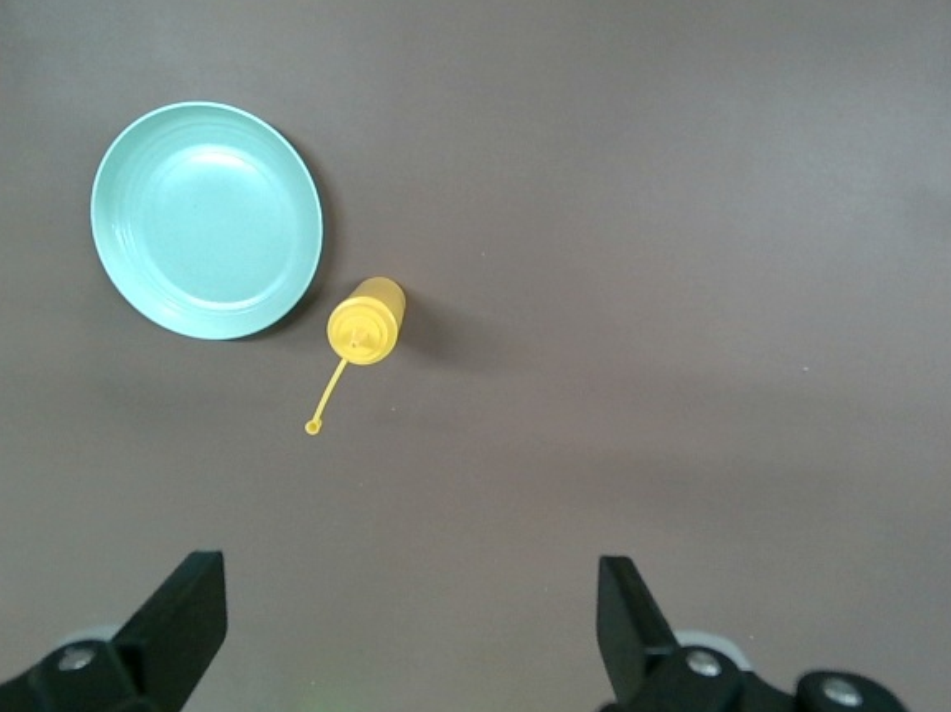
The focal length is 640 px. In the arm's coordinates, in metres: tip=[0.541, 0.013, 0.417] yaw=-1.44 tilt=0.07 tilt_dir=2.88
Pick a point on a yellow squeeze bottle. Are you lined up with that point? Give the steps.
Yellow squeeze bottle: pixel (365, 322)
Spot straight below the gripper: (454, 319)
Gap right in the image ≈ -0.056 m
Gap up in the image ≈ 0.022 m
Image right, in the arm's axes = (cos(yaw), sin(yaw)) = (cos(-1.44), sin(-1.44)) = (0.130, -0.991)
Image up, in the arm's axes = (-sin(yaw), cos(yaw)) = (0.991, 0.130)
Move = gap right · image right + gap up · image up = -0.056 · (0.130, -0.991) + 0.022 · (0.991, 0.130) = (0.015, 0.058) m
Goal = tip + move = (0.541, 0.013) + (0.015, 0.058) = (0.556, 0.071) m
Distance to move = √(0.015² + 0.058²) = 0.060 m
Lined up (within 0.02 m)? 0.060 ≥ 0.02, so no
